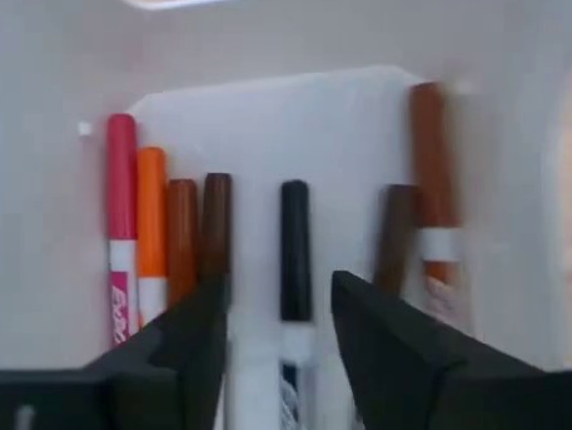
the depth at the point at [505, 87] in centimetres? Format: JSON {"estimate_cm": 14.9}
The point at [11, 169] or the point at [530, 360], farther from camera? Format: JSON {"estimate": "point at [530, 360]"}
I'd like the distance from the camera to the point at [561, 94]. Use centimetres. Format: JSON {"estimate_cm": 14.7}
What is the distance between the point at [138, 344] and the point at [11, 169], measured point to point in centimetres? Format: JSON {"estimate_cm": 7.9}
